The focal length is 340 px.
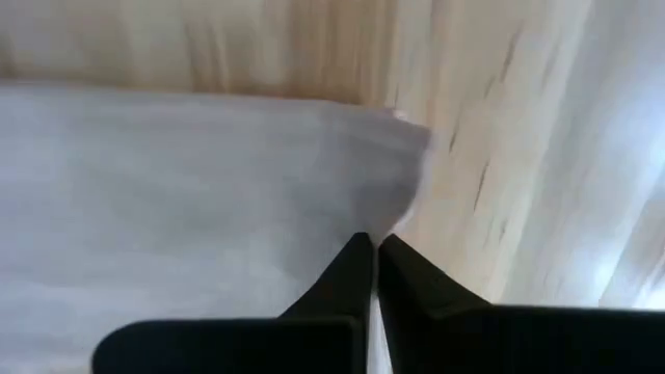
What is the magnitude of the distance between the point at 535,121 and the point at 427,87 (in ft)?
0.130

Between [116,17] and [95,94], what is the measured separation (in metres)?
0.022

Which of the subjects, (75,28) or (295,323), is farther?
(75,28)

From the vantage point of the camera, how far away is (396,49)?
3.89 inches

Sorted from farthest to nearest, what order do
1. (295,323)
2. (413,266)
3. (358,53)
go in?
(358,53)
(413,266)
(295,323)

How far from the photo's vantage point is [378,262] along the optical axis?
87mm

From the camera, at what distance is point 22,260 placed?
114 mm

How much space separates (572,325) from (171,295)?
0.420 feet

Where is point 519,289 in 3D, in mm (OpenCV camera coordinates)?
(78, 43, 144)

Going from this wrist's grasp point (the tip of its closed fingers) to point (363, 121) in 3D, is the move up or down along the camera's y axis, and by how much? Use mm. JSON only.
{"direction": "up", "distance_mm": 39}

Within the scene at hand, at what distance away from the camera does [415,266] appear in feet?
0.252

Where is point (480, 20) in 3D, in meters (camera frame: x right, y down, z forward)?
(0.041, -0.049, 0.097)

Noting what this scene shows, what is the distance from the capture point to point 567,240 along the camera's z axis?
0.438 feet

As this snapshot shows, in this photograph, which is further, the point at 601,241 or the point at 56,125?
the point at 601,241

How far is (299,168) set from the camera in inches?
4.25

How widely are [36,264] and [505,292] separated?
0.591ft

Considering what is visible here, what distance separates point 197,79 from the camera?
9.9cm

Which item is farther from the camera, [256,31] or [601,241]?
[601,241]

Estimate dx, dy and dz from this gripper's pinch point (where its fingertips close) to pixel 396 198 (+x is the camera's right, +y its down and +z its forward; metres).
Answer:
(0.009, -0.015, 0.005)

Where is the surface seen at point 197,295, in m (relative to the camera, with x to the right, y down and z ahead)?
(-0.053, 0.040, 0.126)

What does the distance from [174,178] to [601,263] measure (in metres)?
0.170

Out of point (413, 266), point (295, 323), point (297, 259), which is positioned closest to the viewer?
point (295, 323)

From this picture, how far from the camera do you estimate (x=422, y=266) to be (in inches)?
3.03

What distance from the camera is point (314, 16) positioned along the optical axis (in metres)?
0.094

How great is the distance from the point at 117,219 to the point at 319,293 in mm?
83

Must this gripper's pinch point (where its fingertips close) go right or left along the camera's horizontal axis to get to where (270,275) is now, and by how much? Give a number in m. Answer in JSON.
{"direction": "left", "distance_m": 0.035}

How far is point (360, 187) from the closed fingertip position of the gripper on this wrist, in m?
0.019
